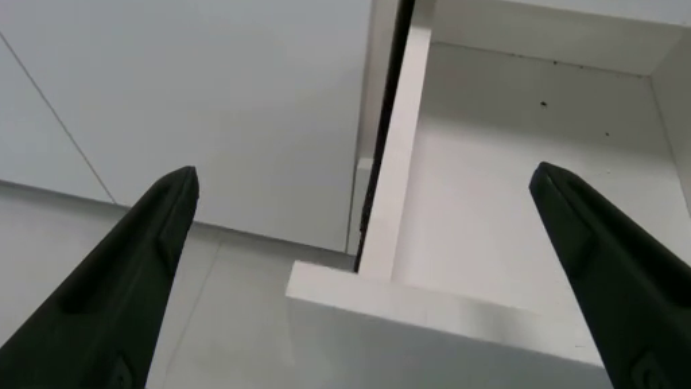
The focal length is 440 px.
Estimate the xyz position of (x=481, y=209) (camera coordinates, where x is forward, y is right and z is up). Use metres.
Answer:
(0.404, 0.125, -0.014)

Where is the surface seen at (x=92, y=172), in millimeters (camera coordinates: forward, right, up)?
(612, -360, 30)

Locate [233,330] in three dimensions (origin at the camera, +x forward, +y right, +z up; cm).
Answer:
(65.5, -17.0, -20.8)

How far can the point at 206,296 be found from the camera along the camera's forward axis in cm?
68.4

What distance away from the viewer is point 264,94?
16.99 inches

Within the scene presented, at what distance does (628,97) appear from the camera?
495 mm

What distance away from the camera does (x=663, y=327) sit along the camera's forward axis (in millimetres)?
79

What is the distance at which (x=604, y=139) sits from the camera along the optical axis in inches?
18.10

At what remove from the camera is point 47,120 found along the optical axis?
0.54 metres

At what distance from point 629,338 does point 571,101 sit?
18.15 inches

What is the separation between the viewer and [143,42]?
1.364ft

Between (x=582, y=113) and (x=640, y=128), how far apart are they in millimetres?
61

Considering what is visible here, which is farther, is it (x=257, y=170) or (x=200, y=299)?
(x=200, y=299)

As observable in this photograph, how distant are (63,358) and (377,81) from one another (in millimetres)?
354

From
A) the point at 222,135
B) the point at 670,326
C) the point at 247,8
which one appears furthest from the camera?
the point at 222,135

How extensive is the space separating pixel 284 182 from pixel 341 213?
0.08 metres

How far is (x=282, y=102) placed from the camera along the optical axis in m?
0.43

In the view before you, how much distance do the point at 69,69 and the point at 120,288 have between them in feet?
1.59

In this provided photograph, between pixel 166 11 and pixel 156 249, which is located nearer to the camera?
pixel 156 249

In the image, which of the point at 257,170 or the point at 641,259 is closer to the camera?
the point at 641,259

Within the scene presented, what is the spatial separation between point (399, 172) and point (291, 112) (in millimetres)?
213

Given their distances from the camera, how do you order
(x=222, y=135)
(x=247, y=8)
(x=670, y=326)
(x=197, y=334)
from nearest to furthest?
(x=670, y=326), (x=247, y=8), (x=222, y=135), (x=197, y=334)

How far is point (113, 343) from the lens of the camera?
0.07m
